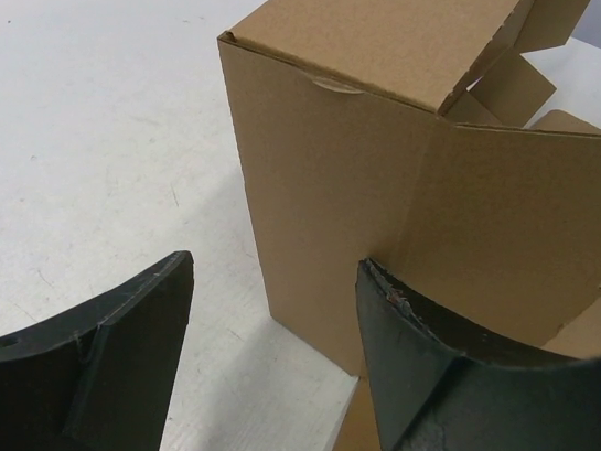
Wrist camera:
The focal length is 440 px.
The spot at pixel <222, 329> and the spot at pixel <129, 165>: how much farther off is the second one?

0.062 m

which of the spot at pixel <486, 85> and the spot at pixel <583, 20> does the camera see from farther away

the spot at pixel <583, 20>

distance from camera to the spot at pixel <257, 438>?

0.221 m

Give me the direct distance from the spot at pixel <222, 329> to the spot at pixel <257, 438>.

0.062 m

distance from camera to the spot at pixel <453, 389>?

0.061 m

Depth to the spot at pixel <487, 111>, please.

0.377 m

